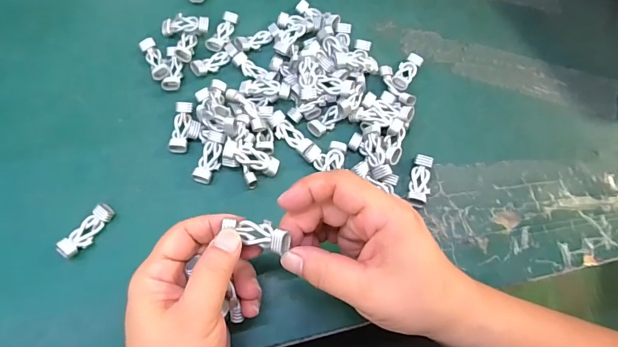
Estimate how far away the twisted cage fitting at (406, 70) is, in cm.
36.0
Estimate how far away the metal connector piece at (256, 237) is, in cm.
24.3
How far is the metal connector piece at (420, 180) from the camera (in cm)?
32.5
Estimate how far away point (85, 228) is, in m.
0.293
